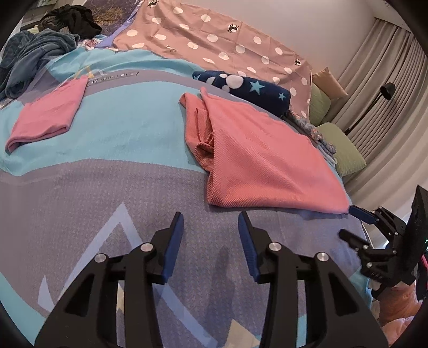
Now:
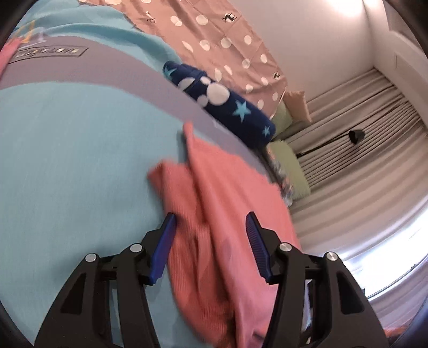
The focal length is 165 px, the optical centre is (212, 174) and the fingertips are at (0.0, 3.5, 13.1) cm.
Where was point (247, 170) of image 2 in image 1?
[257, 112]
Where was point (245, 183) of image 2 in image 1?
[253, 116]
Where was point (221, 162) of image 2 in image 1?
[229, 103]
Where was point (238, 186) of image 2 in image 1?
[246, 115]
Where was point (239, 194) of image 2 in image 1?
[248, 119]
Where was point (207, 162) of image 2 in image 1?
[215, 100]
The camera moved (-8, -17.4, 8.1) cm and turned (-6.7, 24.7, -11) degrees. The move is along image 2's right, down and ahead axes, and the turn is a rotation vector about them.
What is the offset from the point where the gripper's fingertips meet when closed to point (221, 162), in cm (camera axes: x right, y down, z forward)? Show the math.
Match in image 1: (229, 103)
Lens distortion: too large to triangulate
Estimated depth ≈ 21.6 cm
Right of the camera = (x - centre x) · depth / focal length = (221 - 212) · 21.6 / 165 = 1.2 cm
Down from the camera = (y - centre y) · depth / focal length = (162 - 174) · 21.6 / 165 = -1.6 cm
From the fingertips = (right, down, depth) - fingertips = (1.2, -1.6, 21.6) - (0.0, 3.5, 13.1) = (1.2, -5.1, 8.5) cm
Is that point where the fingertips would close? no
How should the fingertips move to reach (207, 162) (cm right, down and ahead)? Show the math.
Match in image 1: (215, 100)
Lens distortion: too large to triangulate
Estimated depth ≈ 18.1 cm
Right of the camera = (x - centre x) · depth / focal length = (207 - 212) · 18.1 / 165 = -0.5 cm
Down from the camera = (y - centre y) · depth / focal length = (162 - 174) · 18.1 / 165 = -1.3 cm
From the fingertips = (right, down, depth) - fingertips = (-0.5, -1.3, 18.1) - (0.0, 3.5, 13.1) = (-0.5, -4.8, 5.0) cm
Is that point where the fingertips would close? no
